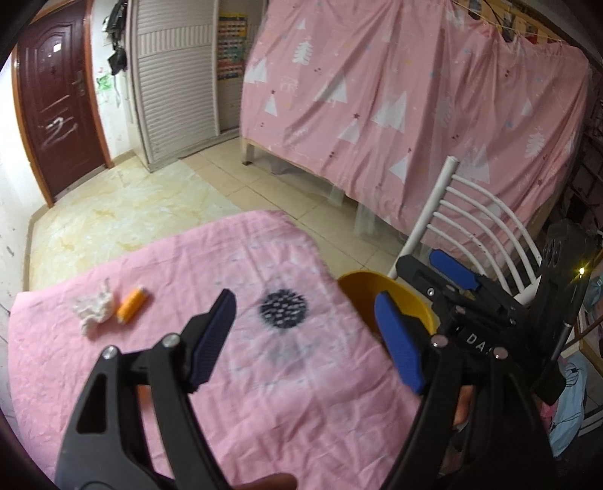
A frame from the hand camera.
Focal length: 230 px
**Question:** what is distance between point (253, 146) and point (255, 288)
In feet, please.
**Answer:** 6 feet

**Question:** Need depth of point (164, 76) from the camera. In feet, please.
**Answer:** 4 feet

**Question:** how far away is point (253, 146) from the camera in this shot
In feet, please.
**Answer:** 6 feet

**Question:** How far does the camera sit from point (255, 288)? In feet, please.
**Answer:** 1 foot

